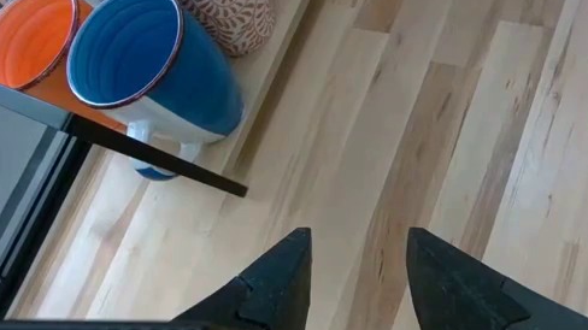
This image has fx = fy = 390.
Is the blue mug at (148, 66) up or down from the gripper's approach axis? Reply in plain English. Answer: To aim directly at the blue mug at (148, 66), the end effector must shift, in its own frame, up.
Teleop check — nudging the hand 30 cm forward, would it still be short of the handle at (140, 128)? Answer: no
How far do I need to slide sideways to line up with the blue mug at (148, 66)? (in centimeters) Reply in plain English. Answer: Compared with the fingertips, the blue mug at (148, 66) sits off to the side by 14.1 cm left.
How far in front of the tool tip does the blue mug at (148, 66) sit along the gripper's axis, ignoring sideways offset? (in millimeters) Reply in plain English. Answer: The gripper's remaining advance to be level with the blue mug at (148, 66) is 192 mm.
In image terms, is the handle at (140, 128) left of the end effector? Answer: yes
